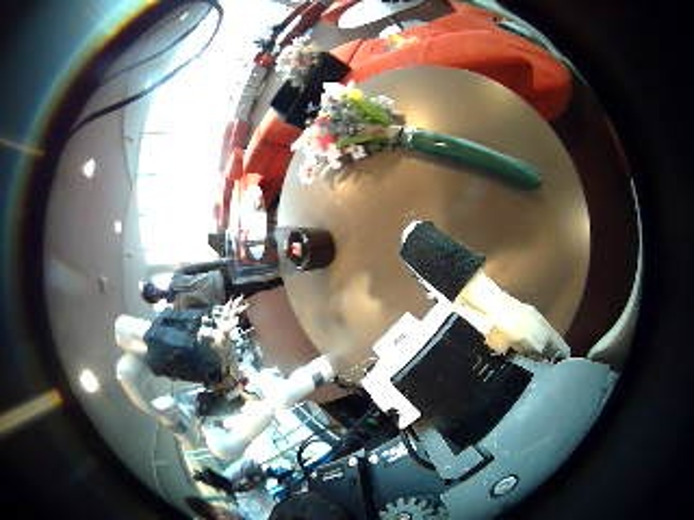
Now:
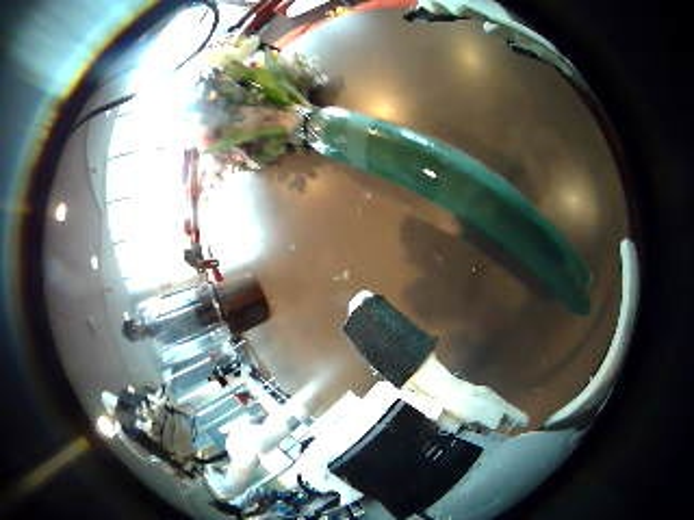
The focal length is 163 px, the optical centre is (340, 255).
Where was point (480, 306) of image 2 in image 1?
[482, 223]
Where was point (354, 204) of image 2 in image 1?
[424, 178]
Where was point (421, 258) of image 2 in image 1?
[454, 202]
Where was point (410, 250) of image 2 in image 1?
[450, 198]
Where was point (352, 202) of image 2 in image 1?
[423, 177]
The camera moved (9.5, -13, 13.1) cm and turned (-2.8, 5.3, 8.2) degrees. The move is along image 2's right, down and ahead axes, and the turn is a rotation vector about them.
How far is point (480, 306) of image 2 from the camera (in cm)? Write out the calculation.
In image 1: (482, 223)
Lens distortion: too large to triangulate
Depth by eye ≈ 9.4 cm
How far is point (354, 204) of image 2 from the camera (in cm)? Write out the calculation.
In image 1: (424, 178)
Lens distortion: too large to triangulate
Depth by eye ≈ 14.0 cm
